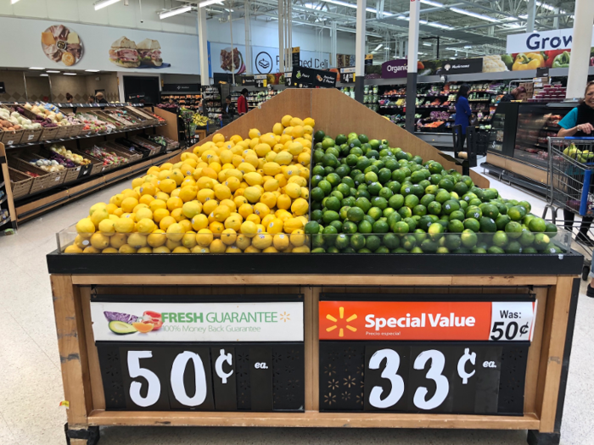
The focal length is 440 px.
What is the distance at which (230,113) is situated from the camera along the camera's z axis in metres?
13.7

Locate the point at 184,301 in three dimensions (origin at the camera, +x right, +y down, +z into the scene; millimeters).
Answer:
(-454, 318, 1771)

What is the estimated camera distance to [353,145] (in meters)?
2.71

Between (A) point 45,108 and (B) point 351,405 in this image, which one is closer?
(B) point 351,405

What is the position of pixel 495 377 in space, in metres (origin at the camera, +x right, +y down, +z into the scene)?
(0.81, 0.63, 1.79)

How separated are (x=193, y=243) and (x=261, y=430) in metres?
0.92

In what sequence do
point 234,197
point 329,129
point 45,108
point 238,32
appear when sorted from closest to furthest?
point 234,197, point 329,129, point 45,108, point 238,32

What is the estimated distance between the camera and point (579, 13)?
20.0 ft

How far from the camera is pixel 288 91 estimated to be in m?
3.07

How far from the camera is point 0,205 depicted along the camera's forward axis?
16.6ft

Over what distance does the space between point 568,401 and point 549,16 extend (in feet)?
68.0

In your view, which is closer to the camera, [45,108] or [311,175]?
[311,175]

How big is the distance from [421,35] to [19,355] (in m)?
26.5

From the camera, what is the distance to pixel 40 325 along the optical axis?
2959mm

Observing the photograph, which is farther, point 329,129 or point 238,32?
point 238,32

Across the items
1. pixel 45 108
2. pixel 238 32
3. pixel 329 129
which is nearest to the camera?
pixel 329 129

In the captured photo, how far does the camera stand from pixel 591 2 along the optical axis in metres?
5.98

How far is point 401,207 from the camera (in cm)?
206

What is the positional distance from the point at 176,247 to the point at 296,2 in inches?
858

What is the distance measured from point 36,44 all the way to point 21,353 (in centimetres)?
1626

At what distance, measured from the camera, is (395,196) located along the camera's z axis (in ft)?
6.79

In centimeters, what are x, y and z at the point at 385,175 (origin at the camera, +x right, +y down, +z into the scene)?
(46, -25, 229)

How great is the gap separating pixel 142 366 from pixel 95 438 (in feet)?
1.35
